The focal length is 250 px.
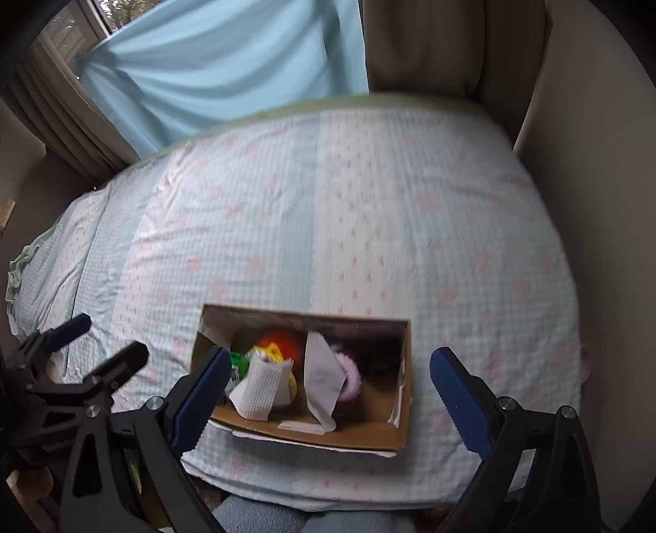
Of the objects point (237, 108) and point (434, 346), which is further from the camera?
point (237, 108)

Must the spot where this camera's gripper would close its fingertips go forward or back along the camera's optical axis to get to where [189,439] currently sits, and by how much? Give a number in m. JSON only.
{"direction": "back", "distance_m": 0.063}

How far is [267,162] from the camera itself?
57.3 centimetres

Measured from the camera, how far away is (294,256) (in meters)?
0.467

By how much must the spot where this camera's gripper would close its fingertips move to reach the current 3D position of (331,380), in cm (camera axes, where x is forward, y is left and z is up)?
(15.4, -0.3, -8.4)

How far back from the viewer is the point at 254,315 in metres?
0.352

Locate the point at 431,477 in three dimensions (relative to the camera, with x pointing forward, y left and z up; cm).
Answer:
(27.4, -16.0, -30.6)

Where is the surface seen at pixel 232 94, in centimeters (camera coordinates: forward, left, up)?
(77.8, 39.8, 76.6)

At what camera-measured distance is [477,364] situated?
1.079 ft

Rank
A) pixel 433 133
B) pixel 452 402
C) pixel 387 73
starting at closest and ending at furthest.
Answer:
1. pixel 452 402
2. pixel 433 133
3. pixel 387 73

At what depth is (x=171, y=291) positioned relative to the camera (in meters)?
0.494

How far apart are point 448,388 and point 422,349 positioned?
0.290 m

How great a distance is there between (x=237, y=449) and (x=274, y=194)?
1.712ft

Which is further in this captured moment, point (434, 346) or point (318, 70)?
point (318, 70)

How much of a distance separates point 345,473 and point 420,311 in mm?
286

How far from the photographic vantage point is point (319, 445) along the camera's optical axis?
0.251 m

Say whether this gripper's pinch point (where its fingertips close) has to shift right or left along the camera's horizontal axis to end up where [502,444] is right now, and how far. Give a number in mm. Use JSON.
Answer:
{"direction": "right", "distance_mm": 51}

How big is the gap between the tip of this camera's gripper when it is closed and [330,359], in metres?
0.176

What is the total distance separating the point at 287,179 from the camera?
538 mm

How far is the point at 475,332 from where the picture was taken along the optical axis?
34.9 centimetres

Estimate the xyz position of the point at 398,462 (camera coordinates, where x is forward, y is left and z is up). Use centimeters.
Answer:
(29.7, -10.7, -27.6)

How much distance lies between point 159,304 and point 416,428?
1.901ft

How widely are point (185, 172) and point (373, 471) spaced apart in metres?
0.882

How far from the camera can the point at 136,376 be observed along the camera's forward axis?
1.418 feet

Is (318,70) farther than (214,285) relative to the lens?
Yes

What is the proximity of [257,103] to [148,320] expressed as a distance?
91.6 cm

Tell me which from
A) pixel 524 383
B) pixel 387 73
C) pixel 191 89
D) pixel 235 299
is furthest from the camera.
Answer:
pixel 191 89
